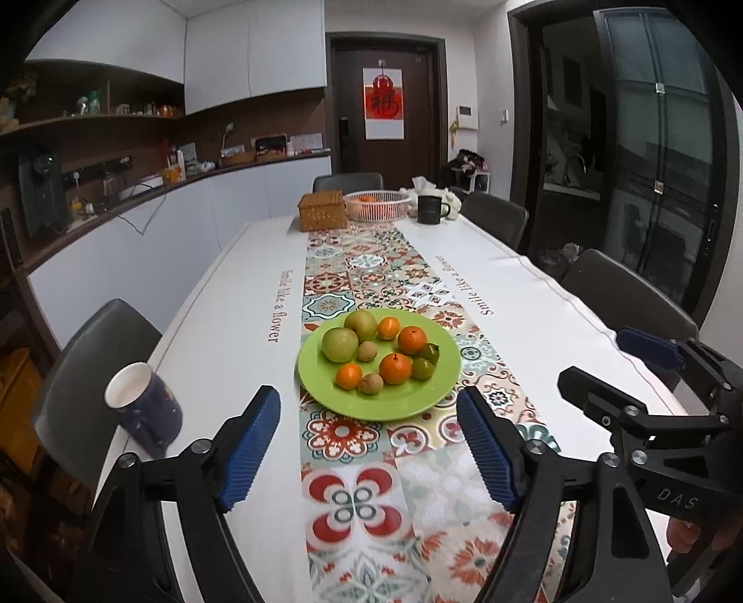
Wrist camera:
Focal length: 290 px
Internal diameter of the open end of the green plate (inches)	7.6 inches
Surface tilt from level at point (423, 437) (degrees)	0 degrees
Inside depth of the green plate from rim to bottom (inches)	0.6 inches
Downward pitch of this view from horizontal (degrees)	32 degrees
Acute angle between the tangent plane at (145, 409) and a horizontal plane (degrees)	83 degrees
